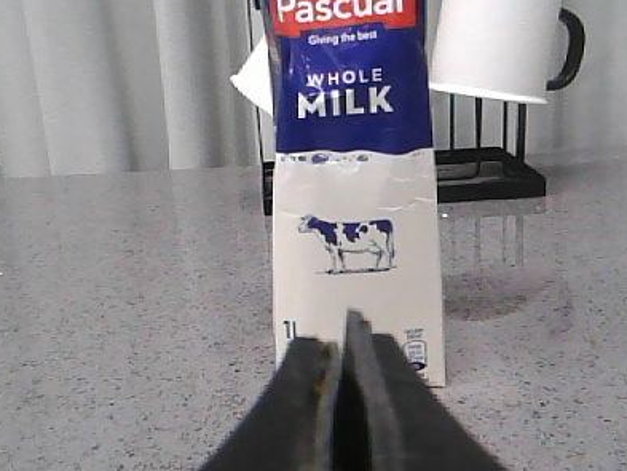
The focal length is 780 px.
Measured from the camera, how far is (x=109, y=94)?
77.8cm

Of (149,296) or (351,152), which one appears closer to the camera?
(351,152)

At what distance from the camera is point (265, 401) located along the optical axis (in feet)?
0.30

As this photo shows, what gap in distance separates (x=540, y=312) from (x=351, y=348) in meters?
0.33

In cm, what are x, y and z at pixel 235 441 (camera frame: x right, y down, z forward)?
(-0.8, 2.1, 8.1)

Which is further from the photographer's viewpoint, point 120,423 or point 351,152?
point 120,423

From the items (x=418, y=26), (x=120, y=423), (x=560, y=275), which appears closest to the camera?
(x=418, y=26)

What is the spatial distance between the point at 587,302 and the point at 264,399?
0.37m

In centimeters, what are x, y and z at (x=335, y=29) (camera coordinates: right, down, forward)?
(0.8, -7.8, 29.4)

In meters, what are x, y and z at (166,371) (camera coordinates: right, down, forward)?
(-0.070, 0.065, 0.382)

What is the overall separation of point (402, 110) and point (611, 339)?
0.17 meters

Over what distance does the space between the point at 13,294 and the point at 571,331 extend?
1.085 ft

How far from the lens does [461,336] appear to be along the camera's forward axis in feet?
1.31

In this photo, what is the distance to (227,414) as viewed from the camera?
34.1cm

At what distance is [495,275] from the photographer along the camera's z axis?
474 mm

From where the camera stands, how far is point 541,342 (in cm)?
38.6

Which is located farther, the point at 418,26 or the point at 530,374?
the point at 530,374

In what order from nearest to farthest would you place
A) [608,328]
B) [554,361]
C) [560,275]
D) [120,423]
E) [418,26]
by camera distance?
[418,26], [120,423], [554,361], [608,328], [560,275]

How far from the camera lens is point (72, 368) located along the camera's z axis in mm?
392

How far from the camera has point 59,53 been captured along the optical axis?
0.76 m

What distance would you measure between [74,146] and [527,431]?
0.60m

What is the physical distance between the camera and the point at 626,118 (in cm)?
79.0

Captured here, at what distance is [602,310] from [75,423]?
0.27 m
